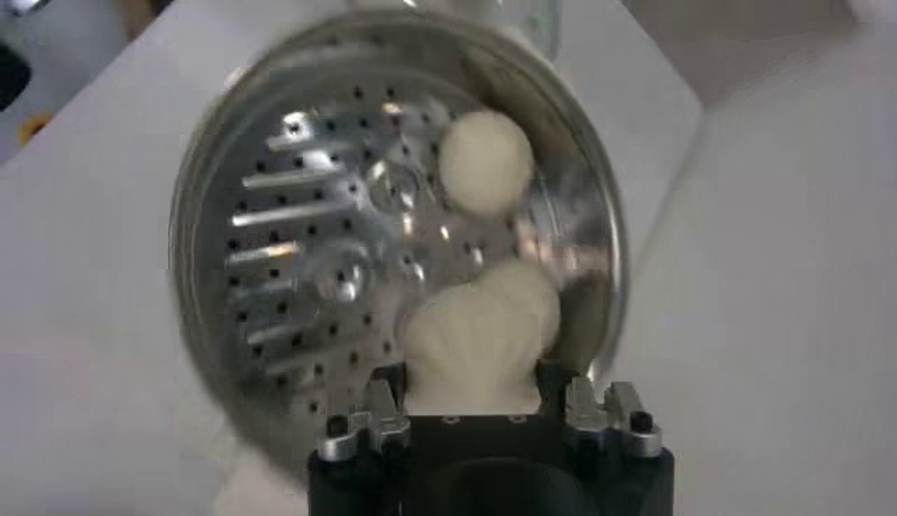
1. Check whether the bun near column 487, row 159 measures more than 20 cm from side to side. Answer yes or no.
No
